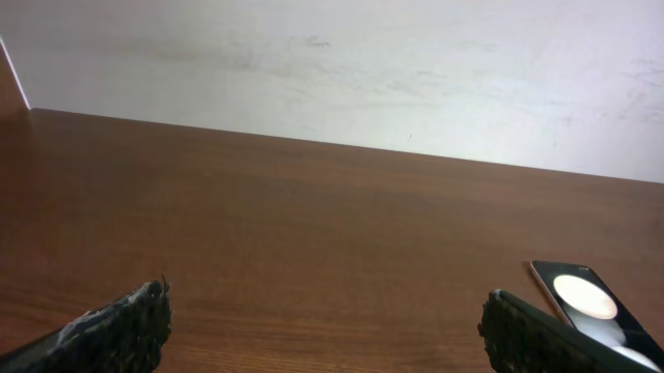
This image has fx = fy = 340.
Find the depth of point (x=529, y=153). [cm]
Point (x=529, y=153) sits 62.1 centimetres from the camera.
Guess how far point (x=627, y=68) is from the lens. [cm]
The camera is separated from point (x=627, y=68) by 54.1 centimetres.
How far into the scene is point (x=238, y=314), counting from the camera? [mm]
The range from the camera to point (x=238, y=314) is 288 millimetres.
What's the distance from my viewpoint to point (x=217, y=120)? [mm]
Point (x=217, y=120) lies at roughly 611 millimetres from the camera.
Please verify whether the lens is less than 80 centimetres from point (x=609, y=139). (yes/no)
Yes
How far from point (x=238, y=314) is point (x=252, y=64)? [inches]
The straight-line distance between point (x=252, y=64) and point (x=238, y=314) is 16.4 inches.
